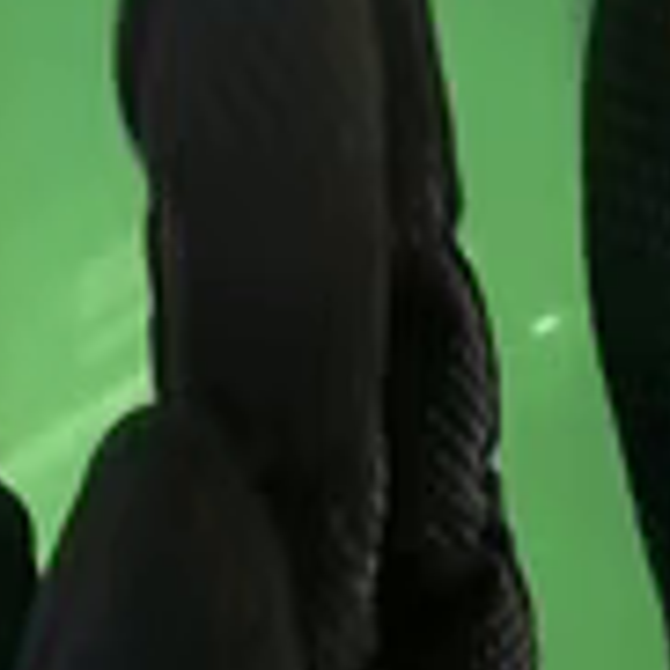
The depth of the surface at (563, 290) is 1.29 m.
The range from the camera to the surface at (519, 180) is 1.27 m.
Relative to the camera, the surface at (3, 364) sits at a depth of 1.20 m.
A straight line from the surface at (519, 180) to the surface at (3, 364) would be 0.77 m long.
